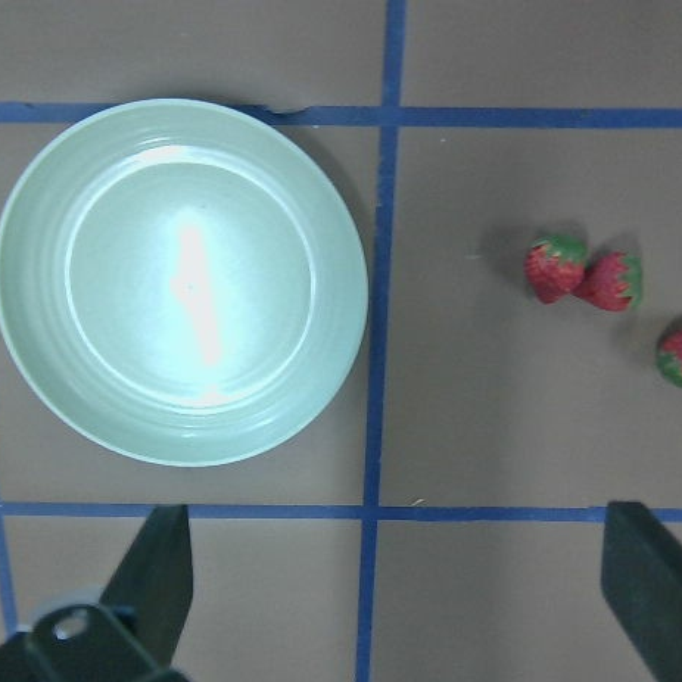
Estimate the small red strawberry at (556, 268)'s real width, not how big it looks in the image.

The small red strawberry at (556, 268): about 0.033 m.

